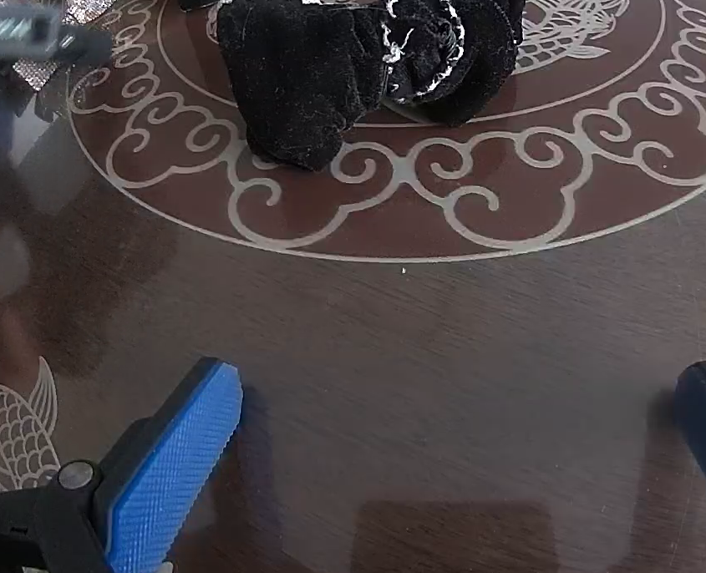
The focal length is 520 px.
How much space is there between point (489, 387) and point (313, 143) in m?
0.086

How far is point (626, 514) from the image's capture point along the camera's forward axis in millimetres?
100

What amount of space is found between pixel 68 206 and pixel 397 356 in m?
0.139

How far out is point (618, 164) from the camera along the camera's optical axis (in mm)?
145

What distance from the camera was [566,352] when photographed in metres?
0.121

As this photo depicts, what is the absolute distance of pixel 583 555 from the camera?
9.8 centimetres

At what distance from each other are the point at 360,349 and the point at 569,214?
7.3cm

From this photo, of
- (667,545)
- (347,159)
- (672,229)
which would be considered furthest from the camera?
(347,159)

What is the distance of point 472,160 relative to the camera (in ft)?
0.509

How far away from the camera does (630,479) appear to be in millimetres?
103

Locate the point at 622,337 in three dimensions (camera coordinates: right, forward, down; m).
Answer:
(0.069, 0.120, 0.015)

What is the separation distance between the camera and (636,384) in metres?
0.113

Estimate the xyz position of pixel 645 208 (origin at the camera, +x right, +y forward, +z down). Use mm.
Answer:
(89, 136, -22)

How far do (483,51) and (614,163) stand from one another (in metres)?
0.057

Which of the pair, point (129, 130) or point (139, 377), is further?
point (129, 130)

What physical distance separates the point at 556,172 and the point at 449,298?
0.182 ft

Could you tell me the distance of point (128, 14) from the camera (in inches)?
9.66

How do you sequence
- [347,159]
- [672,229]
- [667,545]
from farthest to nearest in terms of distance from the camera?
[347,159], [672,229], [667,545]

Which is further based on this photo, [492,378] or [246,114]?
[246,114]

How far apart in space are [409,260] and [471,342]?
3.0cm

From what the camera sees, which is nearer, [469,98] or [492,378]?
[492,378]

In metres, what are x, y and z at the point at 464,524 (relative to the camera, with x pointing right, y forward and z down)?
(0.023, 0.107, 0.056)

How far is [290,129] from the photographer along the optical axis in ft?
0.476
